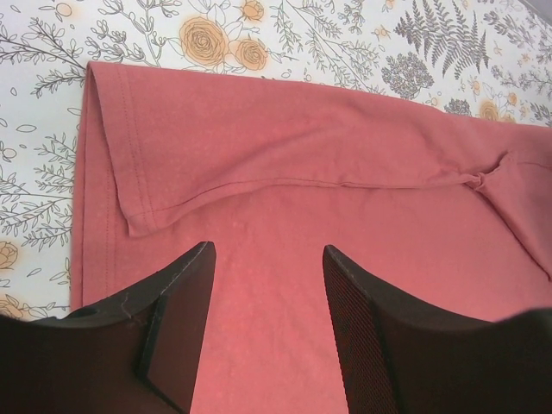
<question>For this image, determine the depth of pixel x=195, y=107. Reply in plain English.</question>
<answer>The estimated depth of pixel x=195, y=107 from the camera is 26.3 cm.</answer>
<question>Estimate depth: pixel x=440, y=269. Reply in plain English.</question>
<answer>The depth at pixel x=440, y=269 is 36.5 cm.</answer>
<question>Depth reading at pixel x=340, y=150? Reply in plain English.</question>
<answer>Judging by eye, pixel x=340, y=150 is 30.9 cm from the camera.</answer>
<question>Is pixel x=119, y=25 more in the foreground than pixel x=265, y=74?</question>
<answer>yes</answer>
<question>In this picture, how far from the camera is pixel x=279, y=250? Reply in plain English.</question>
<answer>Pixel x=279, y=250 has a depth from the camera of 28.6 cm.</answer>
<question>What is the distance between the camera and pixel x=278, y=179? Reply in plain English.</question>
<answer>Looking through the camera, pixel x=278, y=179 is about 27.9 cm away.</answer>
<question>What distance separates pixel x=195, y=107 from pixel x=440, y=269? Reply in plain English.</question>
<answer>The distance of pixel x=195, y=107 from pixel x=440, y=269 is about 30.0 cm.</answer>
